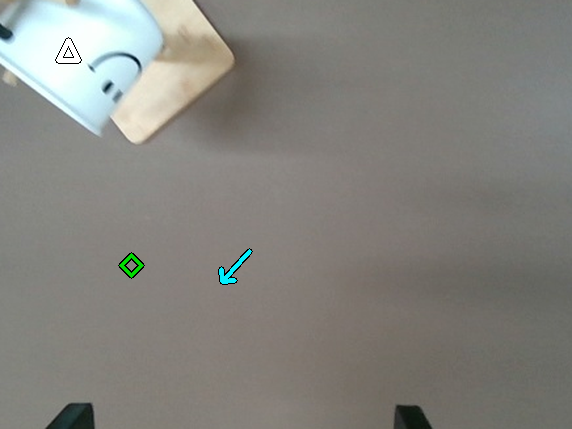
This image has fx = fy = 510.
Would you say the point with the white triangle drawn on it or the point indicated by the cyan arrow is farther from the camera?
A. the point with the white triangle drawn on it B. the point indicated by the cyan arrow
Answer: B.
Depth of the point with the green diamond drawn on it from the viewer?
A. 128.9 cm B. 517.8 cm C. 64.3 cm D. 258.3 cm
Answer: C.
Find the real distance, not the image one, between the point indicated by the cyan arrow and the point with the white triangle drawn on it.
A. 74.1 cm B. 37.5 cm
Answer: B.
